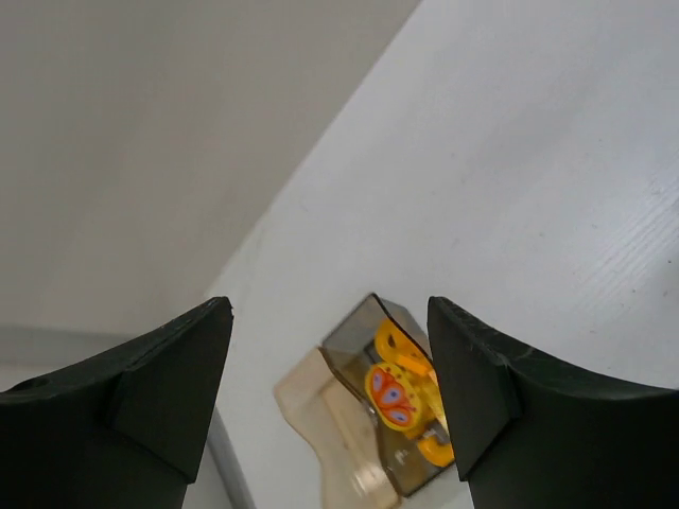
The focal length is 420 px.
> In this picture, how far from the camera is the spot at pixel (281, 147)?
56.6 centimetres or so.
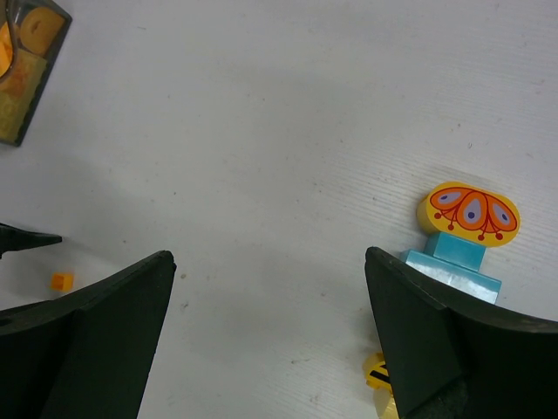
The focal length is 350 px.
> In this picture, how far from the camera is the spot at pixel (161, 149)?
33.2 centimetres or so.
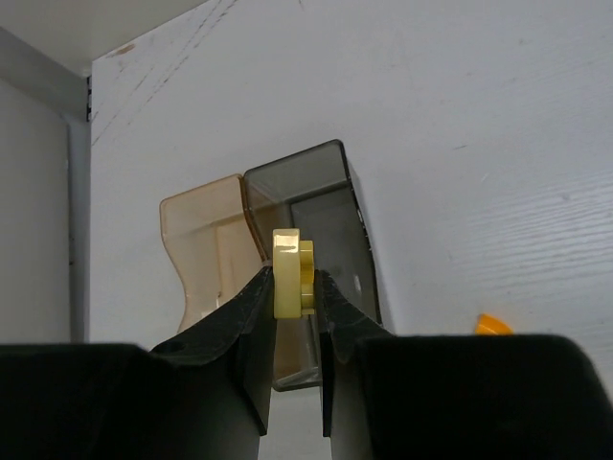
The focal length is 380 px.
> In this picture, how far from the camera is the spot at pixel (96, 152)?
45.2 centimetres or so.
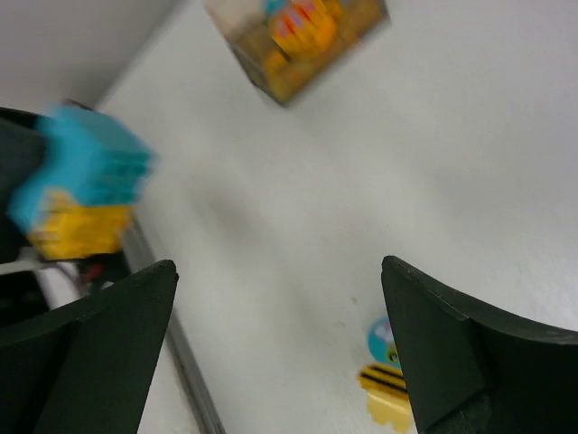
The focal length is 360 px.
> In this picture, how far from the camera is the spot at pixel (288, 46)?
39.3 centimetres or so.
